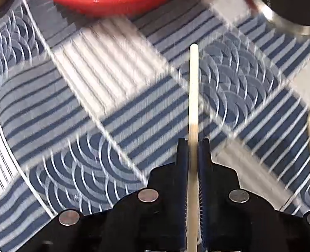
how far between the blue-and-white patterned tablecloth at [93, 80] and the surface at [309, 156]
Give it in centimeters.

19.7 cm.

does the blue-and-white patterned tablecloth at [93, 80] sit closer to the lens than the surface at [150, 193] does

Nope.

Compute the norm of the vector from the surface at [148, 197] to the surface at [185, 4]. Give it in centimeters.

20.0 cm.

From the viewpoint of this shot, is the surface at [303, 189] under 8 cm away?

Nope.

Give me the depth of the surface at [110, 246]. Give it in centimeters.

6.3 cm.

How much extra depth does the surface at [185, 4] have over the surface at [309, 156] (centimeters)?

3.1 cm.

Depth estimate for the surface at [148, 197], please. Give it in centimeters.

8.3 cm.

